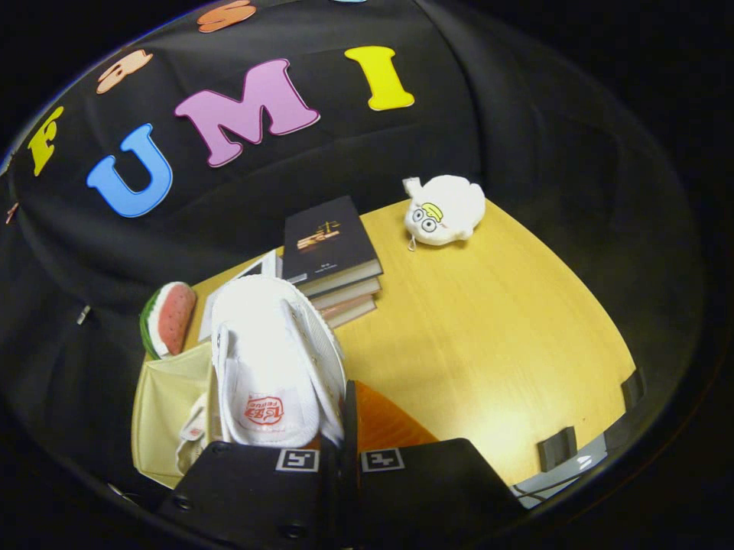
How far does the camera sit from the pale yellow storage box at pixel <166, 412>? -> Approximately 0.257 m.
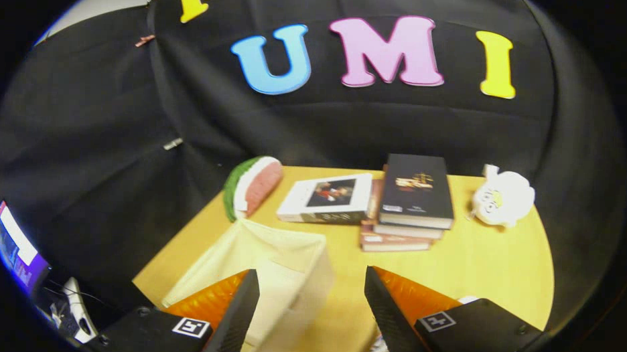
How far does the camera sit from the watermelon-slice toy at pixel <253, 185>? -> Approximately 0.682 m.
